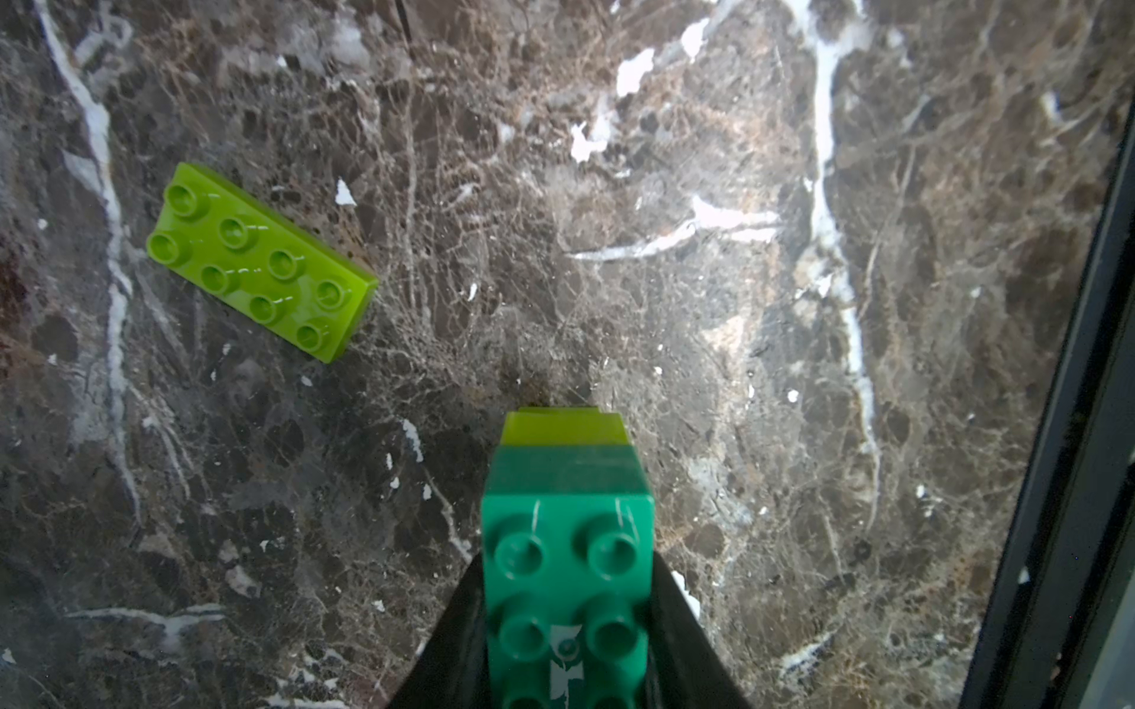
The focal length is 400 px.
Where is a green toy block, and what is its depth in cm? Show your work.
Pixel: (219, 240)
Opposite edges: (231, 307), (285, 218)
Apparent size = √((285 - 231)² + (307 - 218)²) = 104 px
Actual size ≈ 3.3 cm
Depth = focal length × actual size / apparent size = 400 × 3.3 / 104 = 12.7 cm
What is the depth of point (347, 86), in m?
0.124
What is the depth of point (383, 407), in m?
0.152
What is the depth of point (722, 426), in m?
0.156
